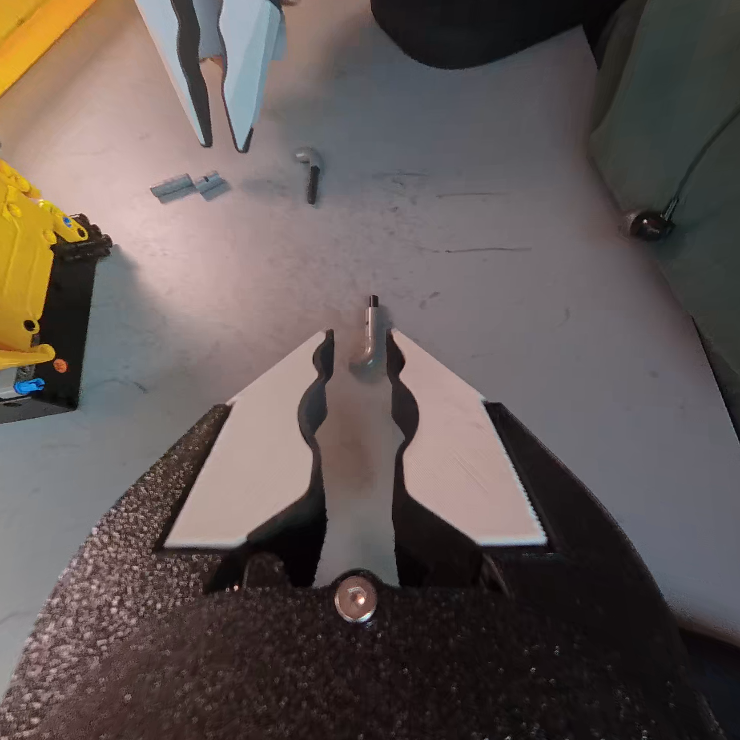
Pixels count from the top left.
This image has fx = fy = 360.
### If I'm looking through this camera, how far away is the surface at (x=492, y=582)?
6.2 centimeters

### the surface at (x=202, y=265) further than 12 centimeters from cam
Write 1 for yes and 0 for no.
1

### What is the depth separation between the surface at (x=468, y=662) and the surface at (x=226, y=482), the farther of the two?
2.8 centimeters

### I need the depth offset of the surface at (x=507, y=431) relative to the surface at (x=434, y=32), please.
-13.7 centimeters

